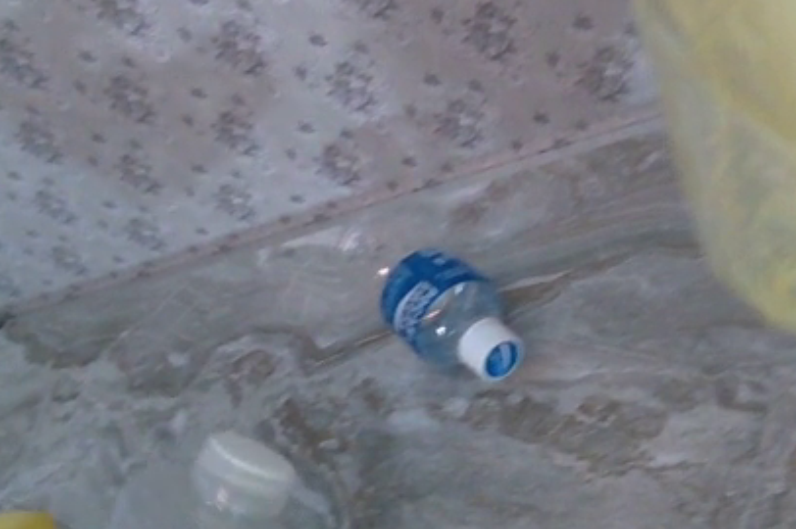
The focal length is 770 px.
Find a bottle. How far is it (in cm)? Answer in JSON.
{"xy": [440, 304], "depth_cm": 45.0}
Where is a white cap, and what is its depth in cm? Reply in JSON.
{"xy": [493, 349], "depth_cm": 43.0}
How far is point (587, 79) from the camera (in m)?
0.544
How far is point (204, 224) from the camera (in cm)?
72.0
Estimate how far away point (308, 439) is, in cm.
51.5
